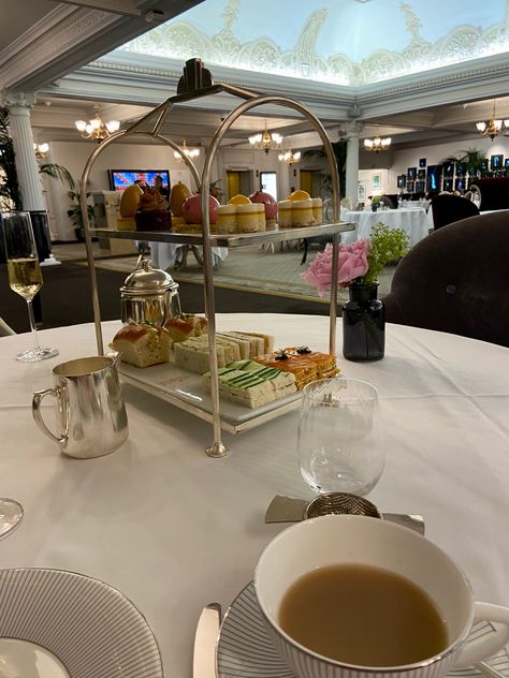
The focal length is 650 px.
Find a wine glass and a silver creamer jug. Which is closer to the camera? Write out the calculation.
Wine glass: at (340, 437), depth ≈ 53.0 cm
Silver creamer jug: at (85, 408), depth ≈ 60.8 cm
Compare the depths: 53.0 < 60.8
Closer: wine glass
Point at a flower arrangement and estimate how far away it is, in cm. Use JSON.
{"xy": [358, 260], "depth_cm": 81.6}
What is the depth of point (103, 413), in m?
0.618
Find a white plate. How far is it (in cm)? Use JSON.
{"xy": [198, 393], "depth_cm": 69.7}
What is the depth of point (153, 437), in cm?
67.4
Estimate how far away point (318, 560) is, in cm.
43.1
